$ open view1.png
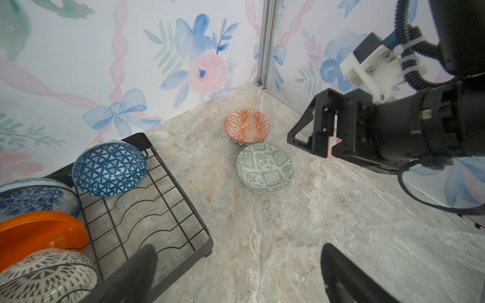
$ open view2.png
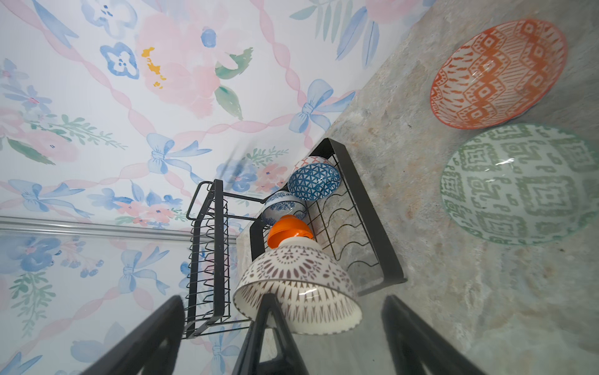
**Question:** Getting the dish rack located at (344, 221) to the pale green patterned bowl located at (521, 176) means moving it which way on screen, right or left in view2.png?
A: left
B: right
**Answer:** B: right

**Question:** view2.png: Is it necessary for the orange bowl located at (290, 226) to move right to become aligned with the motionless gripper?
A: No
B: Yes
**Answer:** A: No

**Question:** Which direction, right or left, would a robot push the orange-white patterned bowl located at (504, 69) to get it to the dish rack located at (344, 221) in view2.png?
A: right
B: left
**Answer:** B: left

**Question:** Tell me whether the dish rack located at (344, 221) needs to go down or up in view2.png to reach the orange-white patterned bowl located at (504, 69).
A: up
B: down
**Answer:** A: up

